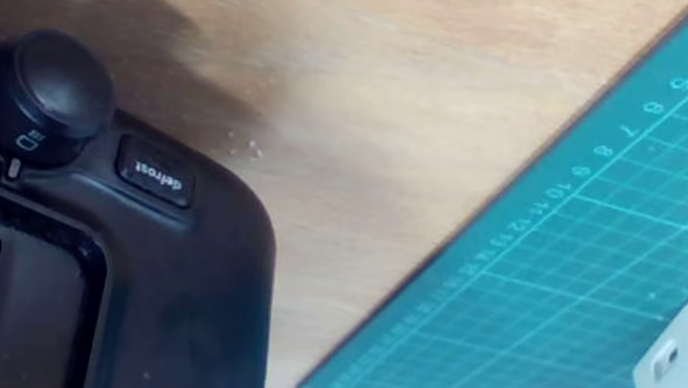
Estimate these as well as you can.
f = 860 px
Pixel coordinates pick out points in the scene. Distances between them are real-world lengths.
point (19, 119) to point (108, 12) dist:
8 centimetres
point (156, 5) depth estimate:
30 centimetres
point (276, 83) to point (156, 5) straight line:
5 centimetres
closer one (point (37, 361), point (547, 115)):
point (37, 361)
